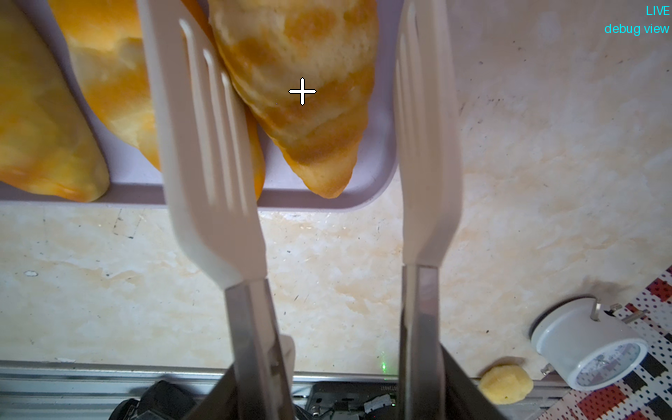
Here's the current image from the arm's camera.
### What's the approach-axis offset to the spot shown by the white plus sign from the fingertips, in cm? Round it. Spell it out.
four centimetres

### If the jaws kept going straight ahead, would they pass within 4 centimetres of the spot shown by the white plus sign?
no

